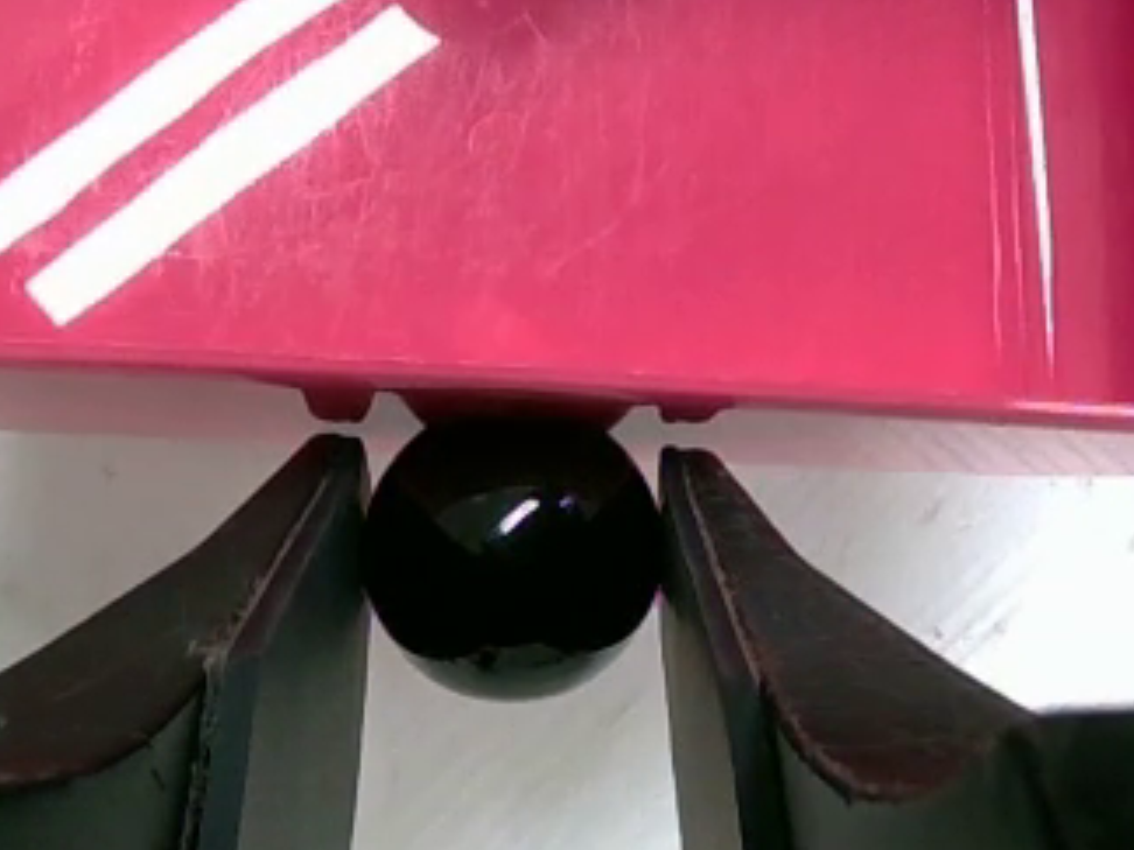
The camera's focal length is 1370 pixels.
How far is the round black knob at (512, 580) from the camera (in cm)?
13.4
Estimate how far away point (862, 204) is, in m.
0.181
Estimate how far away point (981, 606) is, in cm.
24.4
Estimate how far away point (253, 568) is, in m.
0.105
